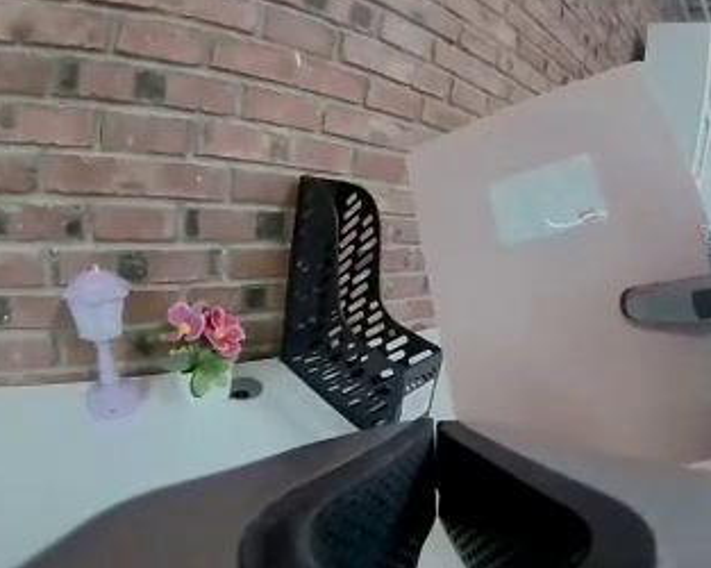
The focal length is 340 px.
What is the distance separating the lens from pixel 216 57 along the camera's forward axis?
1.300 ft

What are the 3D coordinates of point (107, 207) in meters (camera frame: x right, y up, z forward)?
(-0.321, 0.091, 0.404)

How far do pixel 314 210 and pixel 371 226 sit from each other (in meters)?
0.087

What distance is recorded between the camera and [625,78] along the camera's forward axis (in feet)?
0.611

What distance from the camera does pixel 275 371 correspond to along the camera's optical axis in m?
0.562

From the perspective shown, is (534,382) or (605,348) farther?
(534,382)

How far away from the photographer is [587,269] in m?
0.218

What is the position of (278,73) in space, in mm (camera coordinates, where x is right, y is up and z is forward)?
(-120, 295, 443)

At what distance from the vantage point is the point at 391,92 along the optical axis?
21.02 inches

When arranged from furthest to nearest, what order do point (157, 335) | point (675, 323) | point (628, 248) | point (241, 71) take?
1. point (157, 335)
2. point (241, 71)
3. point (628, 248)
4. point (675, 323)

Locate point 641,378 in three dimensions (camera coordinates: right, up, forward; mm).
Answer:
(203, -74, 192)

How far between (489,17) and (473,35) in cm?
7.2

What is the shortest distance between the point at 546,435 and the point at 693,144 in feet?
4.275

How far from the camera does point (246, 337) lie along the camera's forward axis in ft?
1.861

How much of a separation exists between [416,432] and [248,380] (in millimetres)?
477

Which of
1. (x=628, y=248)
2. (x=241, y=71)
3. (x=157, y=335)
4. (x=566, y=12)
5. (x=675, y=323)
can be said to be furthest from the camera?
(x=566, y=12)

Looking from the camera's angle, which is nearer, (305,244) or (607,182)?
(607,182)

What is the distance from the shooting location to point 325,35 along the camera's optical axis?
44.7 cm

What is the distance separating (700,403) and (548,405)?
0.386 ft

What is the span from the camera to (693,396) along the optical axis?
0.165 m

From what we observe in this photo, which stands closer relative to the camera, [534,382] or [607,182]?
[607,182]

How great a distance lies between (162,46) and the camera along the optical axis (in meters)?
0.360

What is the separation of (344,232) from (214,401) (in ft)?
1.019
